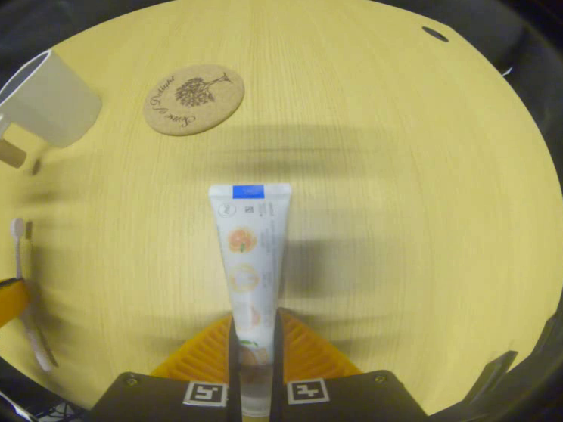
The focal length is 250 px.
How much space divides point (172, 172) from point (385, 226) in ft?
0.52

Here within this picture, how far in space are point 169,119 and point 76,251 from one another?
15.0 cm

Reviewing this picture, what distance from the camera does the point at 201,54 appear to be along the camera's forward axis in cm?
19.7

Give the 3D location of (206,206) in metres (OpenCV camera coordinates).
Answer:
(-0.051, -0.003, 0.158)

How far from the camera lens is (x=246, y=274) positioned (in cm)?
10.7

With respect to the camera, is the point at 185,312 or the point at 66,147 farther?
the point at 66,147

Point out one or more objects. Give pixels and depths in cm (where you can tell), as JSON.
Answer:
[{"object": "cup", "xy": [45, 98]}, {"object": "white toothpaste tube", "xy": [250, 249], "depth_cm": 10.6}, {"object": "toothbrush", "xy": [19, 230]}]

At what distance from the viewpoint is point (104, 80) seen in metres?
0.19

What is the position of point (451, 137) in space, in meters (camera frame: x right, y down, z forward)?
(0.163, -0.079, 0.178)

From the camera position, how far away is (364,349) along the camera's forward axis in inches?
5.39

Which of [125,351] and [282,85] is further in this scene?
[282,85]

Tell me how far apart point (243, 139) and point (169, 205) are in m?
0.08

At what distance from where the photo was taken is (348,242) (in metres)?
0.15

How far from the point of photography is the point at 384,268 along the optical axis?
15.1 centimetres

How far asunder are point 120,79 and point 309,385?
1.092 feet

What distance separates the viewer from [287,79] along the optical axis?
0.613 feet

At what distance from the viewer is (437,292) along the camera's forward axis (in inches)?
5.77

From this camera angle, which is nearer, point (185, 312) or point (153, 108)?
point (185, 312)
